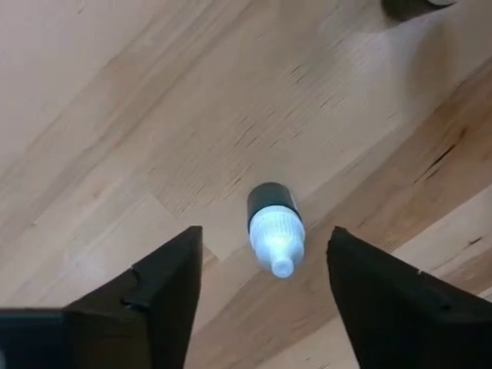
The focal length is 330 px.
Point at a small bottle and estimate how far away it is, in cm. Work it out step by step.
Position in the image: (277, 235)
Opposite edges: (250, 240), (300, 220)
Apparent span = sqrt((300 - 250)**2 + (240 - 220)**2) = 54 px
Real span ~ 1.6 cm
Depth = focal length * real span / apparent span = 330 * 1.6 / 54 = 9.8 cm
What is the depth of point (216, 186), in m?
0.130
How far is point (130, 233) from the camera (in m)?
0.136
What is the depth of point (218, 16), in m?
0.111
